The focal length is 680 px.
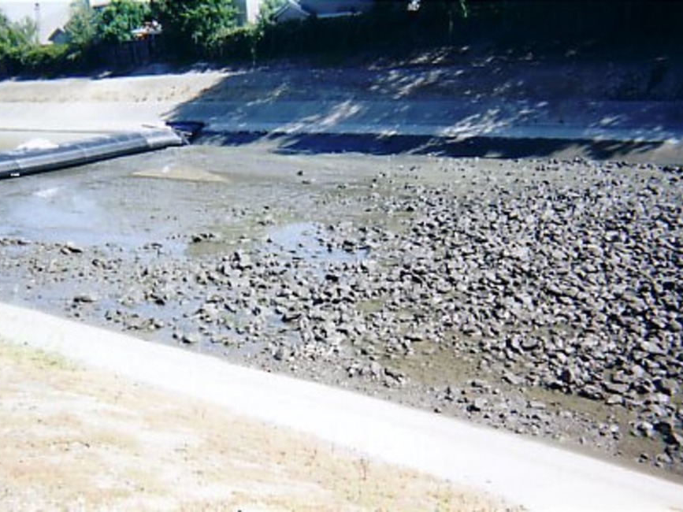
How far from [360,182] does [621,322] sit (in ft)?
46.2

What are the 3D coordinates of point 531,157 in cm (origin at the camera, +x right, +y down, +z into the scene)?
(715, -372, 2579)

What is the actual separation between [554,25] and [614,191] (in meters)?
18.7

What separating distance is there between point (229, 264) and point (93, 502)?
964 cm

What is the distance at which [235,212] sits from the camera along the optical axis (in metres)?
20.2

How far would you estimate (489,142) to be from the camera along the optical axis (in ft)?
91.0

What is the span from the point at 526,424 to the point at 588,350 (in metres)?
2.13

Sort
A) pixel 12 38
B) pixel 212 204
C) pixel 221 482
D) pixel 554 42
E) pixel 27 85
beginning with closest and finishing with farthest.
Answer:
pixel 221 482, pixel 212 204, pixel 554 42, pixel 27 85, pixel 12 38

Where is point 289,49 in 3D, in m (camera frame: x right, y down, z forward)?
(-3.30, -13.13, 43.50)

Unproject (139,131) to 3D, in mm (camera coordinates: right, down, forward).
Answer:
(-10334, -6397, 35088)

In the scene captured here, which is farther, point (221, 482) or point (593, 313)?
point (593, 313)

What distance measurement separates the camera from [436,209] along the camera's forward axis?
18.7 m

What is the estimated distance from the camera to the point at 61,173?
92.8ft

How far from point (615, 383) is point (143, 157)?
2672 cm

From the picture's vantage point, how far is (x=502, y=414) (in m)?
8.86

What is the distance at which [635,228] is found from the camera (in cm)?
1550

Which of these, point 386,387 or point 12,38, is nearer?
point 386,387

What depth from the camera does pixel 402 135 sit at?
30.3m

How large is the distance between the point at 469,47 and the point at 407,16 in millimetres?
5020

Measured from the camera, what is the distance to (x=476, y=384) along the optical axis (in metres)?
9.61

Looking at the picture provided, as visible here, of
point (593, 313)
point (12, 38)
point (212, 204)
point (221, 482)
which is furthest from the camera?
point (12, 38)

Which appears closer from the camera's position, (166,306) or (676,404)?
(676,404)

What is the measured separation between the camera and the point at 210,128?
36.7 meters
